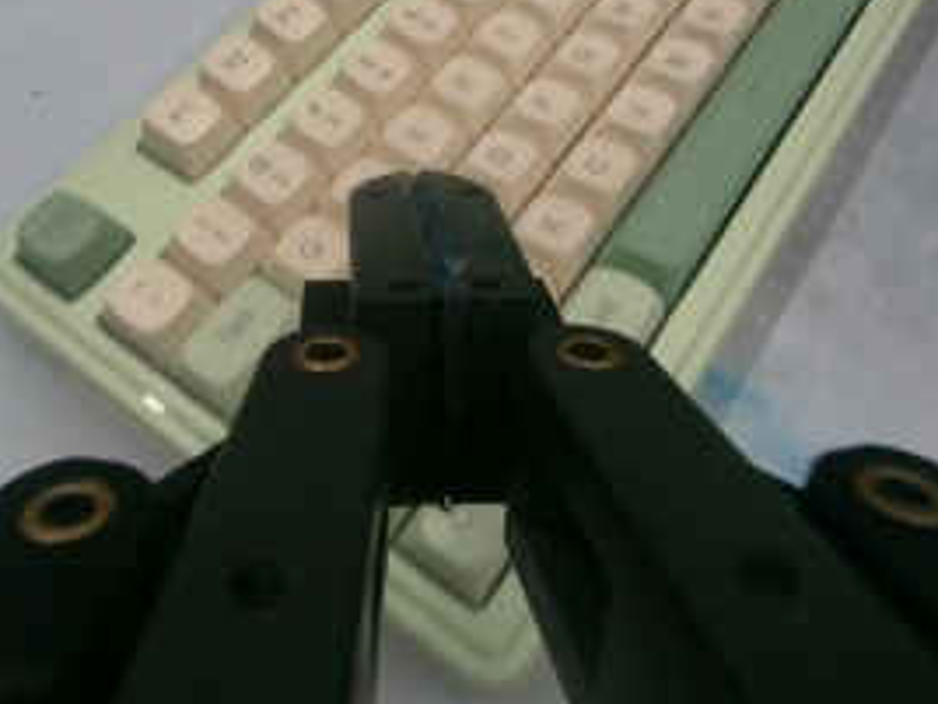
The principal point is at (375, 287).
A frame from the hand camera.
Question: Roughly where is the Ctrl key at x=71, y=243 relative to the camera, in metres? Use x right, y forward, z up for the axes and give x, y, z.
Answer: (-0.063, 0.158, 0.009)

